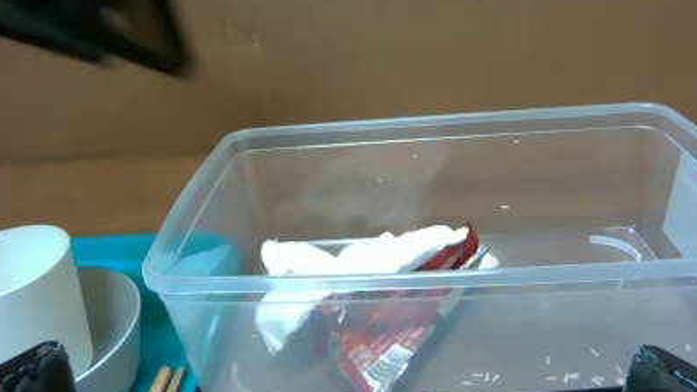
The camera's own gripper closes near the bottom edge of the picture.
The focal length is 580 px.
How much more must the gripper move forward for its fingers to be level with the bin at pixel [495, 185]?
0.312 metres.
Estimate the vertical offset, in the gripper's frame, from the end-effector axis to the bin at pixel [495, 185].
0.121 metres down.
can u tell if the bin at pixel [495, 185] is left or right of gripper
Right.
